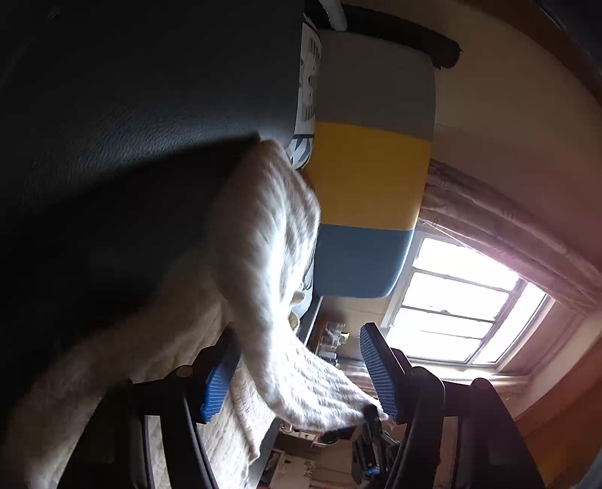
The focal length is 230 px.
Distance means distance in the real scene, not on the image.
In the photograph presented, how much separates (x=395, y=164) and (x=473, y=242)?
21.70 inches

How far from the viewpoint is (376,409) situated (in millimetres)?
251

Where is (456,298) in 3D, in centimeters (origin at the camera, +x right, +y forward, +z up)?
(104.1, 127.5, -23.1)

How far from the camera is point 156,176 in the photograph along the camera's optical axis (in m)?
0.096

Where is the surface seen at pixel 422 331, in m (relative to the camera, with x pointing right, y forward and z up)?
(0.901, 1.492, -0.498)

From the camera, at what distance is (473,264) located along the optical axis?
113.0 cm

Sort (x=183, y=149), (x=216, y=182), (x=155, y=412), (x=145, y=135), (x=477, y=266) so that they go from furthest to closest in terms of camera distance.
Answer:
(x=477, y=266) → (x=216, y=182) → (x=183, y=149) → (x=145, y=135) → (x=155, y=412)

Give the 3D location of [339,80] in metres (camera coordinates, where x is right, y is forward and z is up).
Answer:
(0.125, 0.568, 0.591)

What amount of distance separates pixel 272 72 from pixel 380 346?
9.40 inches

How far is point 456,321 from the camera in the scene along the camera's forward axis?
1.360 m

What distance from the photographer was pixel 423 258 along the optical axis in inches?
47.90

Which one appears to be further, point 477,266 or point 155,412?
point 477,266

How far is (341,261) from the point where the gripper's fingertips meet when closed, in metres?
0.830

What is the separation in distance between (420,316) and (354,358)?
0.635 metres

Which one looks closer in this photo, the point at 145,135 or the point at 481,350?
the point at 145,135

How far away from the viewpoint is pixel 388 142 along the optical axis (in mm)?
670

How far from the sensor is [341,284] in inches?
40.04

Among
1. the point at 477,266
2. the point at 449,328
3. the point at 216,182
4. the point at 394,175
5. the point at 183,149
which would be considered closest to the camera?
the point at 183,149

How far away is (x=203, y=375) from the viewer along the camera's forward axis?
0.243 feet

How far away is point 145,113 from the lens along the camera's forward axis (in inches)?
2.80

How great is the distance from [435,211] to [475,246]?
279mm

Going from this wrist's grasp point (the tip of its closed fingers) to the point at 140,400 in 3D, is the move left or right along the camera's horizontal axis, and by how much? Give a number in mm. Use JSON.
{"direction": "left", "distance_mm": 58}

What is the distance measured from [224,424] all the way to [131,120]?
0.841ft

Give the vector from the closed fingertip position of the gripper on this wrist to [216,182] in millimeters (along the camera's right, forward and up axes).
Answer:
(-59, 18, 92)

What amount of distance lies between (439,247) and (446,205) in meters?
0.392

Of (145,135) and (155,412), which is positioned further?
(145,135)

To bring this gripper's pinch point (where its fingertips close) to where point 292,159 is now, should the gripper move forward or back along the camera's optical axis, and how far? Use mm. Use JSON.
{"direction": "forward", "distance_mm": 415}
